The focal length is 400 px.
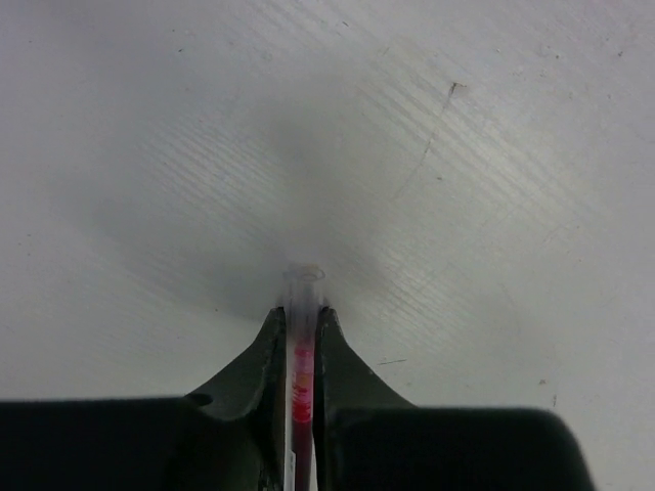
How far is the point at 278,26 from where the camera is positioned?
0.371 ft

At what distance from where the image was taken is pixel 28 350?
0.156 m

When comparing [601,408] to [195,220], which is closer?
[195,220]

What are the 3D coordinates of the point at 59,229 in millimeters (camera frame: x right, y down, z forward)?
(-95, -7, 137)

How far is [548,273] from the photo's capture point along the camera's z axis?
14.4 centimetres

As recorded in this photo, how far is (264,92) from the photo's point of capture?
0.393 feet

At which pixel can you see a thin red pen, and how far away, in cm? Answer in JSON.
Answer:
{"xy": [299, 368], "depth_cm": 8.9}

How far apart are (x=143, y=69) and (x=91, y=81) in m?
0.017

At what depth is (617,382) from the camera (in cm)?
16.4

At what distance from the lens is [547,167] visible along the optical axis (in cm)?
12.9

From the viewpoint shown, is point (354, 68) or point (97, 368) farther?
point (97, 368)

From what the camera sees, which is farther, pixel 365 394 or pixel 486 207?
pixel 486 207

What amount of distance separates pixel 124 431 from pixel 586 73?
14.3cm

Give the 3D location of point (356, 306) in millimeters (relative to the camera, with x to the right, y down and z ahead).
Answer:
(8, 21, 148)

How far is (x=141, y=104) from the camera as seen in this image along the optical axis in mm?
121

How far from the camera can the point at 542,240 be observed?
0.456 feet

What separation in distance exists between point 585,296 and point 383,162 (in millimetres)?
93

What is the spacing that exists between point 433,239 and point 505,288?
3.5 cm
